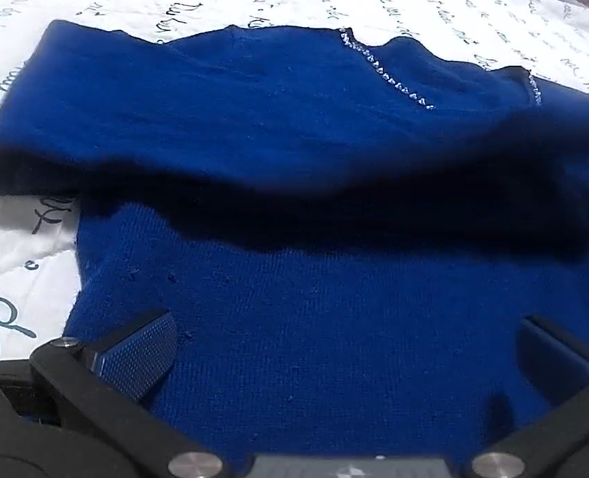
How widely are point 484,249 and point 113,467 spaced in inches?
7.08

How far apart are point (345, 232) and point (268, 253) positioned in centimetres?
3.3

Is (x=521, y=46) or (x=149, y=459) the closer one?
(x=149, y=459)

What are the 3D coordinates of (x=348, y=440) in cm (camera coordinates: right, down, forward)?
(1.4, 5.6, 13.6)

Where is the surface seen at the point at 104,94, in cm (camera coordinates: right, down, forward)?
(-8.8, -6.4, 21.9)

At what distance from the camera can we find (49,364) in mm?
89

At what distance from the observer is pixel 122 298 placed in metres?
0.152

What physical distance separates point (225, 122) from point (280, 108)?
3.4cm

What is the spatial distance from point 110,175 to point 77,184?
0.014 metres

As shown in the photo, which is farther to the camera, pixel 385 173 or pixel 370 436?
pixel 385 173

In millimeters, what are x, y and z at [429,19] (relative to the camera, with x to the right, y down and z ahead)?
(132, -220, 470)

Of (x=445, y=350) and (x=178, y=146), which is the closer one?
(x=445, y=350)

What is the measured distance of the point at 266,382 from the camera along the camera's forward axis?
5.74 inches

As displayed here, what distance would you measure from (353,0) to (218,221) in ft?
1.206

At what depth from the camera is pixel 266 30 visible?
0.340 metres

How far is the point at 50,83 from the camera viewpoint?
0.209 metres

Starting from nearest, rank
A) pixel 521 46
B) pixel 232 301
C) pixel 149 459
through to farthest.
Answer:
pixel 149 459 → pixel 232 301 → pixel 521 46

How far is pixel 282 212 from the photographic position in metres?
0.192

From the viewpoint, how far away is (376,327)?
0.169 m

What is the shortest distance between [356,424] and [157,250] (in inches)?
3.38

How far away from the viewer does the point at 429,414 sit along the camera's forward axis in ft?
0.478

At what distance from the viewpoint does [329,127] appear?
0.242 meters

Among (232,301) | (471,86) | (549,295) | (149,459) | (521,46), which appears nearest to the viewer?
(149,459)
